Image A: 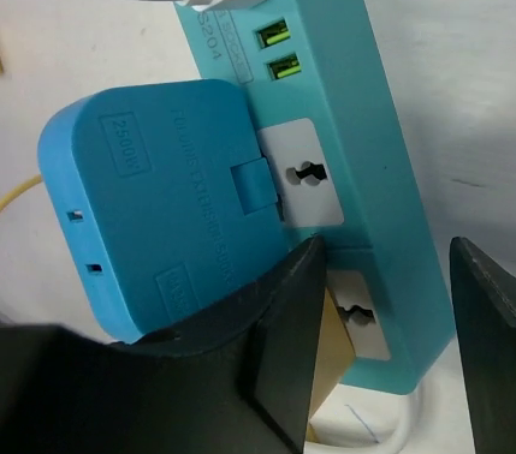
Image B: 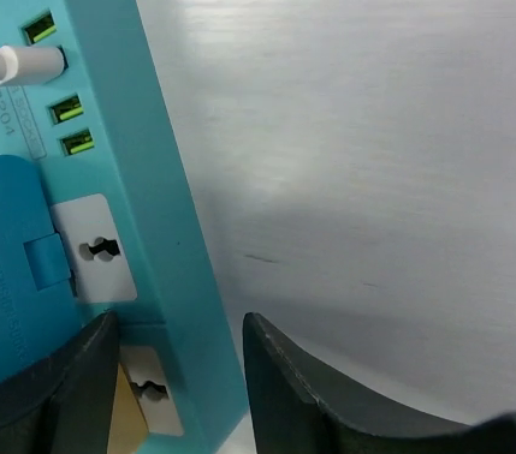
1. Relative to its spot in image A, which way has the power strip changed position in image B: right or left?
Left
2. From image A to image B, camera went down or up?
Up
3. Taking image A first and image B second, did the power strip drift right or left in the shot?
Left
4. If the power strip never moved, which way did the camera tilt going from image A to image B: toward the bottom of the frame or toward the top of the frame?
Toward the top of the frame
